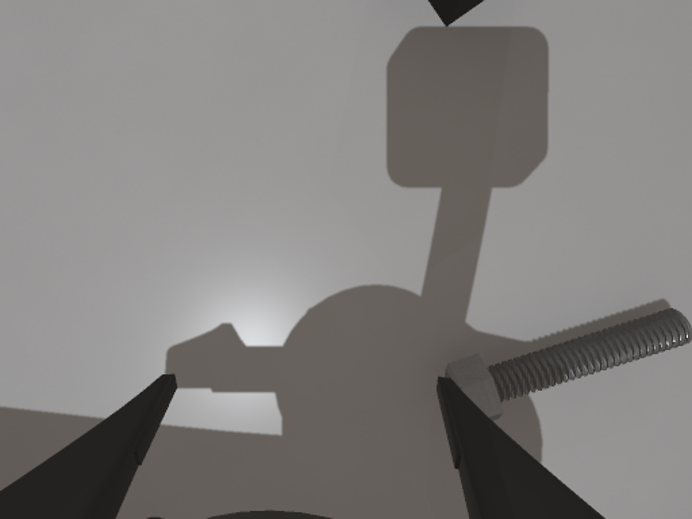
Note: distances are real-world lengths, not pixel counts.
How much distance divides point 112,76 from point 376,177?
92 mm

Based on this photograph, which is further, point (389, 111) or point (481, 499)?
point (389, 111)

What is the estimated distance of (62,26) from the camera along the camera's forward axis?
0.154 meters

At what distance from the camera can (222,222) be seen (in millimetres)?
156

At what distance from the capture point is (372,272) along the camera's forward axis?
0.516 ft

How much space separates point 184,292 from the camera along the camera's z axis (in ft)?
0.513

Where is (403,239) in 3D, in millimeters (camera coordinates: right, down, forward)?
(19, -6, 157)

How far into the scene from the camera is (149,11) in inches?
6.09

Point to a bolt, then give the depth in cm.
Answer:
(568, 360), 14.5 cm

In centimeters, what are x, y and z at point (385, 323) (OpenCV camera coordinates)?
(1.3, 2.1, 15.8)

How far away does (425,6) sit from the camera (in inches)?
6.14

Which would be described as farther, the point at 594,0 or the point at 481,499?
the point at 594,0

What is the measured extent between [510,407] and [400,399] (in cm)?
3.7

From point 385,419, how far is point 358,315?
0.036 metres

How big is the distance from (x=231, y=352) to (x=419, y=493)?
3.08 inches

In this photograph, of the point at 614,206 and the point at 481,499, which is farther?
the point at 614,206

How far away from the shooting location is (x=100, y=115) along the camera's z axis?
0.155 meters

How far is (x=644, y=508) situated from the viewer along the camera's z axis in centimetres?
16.0
